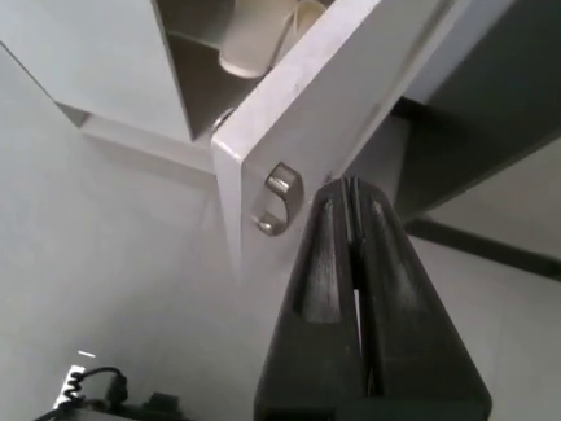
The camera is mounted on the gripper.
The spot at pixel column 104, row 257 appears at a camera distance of 36.8in.
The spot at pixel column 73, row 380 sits 34.3in from the camera.
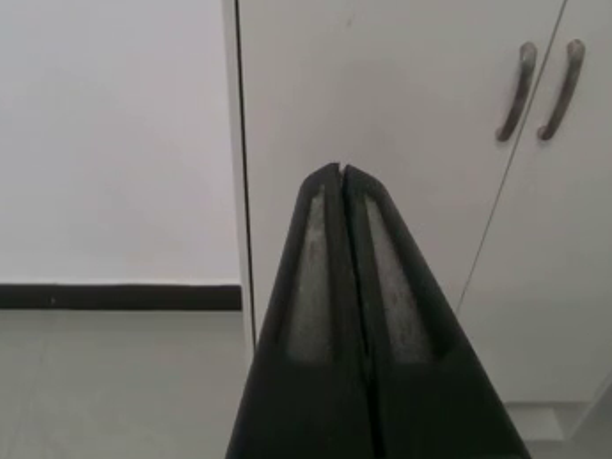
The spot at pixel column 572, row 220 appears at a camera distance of 25.7in.
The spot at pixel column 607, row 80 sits 20.6in from the camera.
